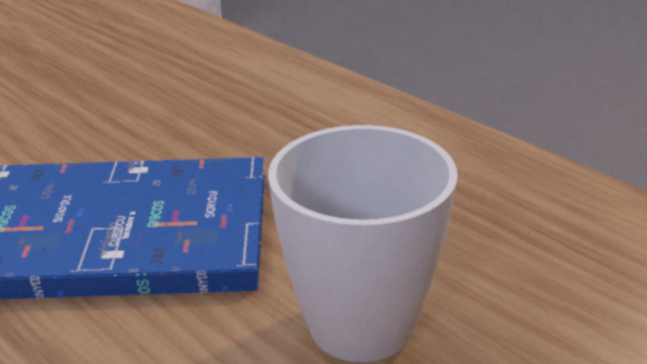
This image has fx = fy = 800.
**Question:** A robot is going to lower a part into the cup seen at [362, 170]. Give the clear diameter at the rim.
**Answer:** 84 millimeters.

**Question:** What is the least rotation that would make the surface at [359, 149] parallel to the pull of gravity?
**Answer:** 3°.

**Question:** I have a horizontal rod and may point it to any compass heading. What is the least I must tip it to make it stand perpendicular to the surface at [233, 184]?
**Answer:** 90°.

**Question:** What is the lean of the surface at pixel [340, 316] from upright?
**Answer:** 11°.

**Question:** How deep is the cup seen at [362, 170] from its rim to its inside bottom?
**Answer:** 99 millimeters.

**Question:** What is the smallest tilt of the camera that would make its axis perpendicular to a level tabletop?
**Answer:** 58°.

